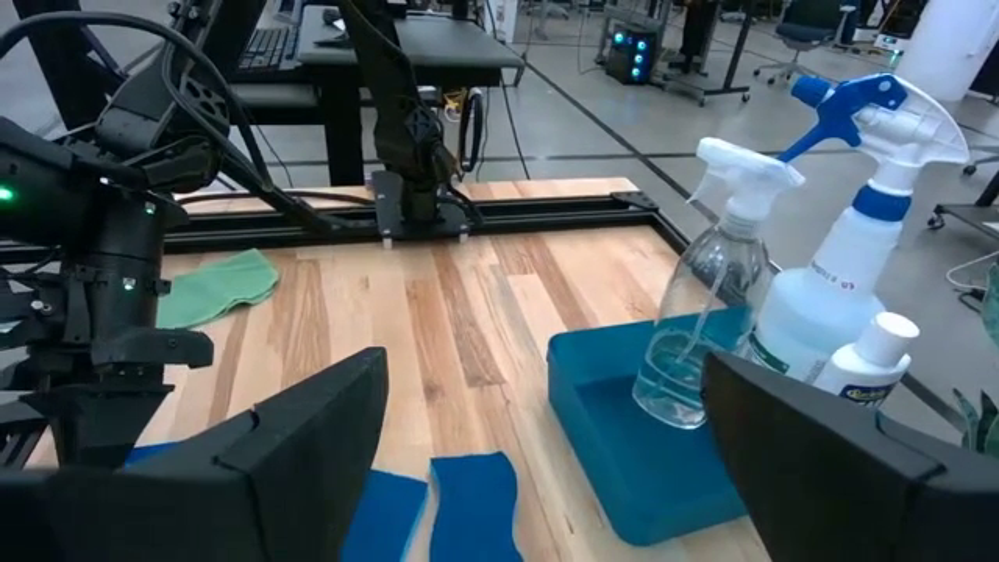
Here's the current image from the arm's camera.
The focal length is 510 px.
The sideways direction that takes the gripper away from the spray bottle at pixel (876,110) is left.
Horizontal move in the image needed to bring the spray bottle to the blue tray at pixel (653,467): left.
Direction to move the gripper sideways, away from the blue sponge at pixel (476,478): right.
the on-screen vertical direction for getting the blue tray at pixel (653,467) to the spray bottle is up
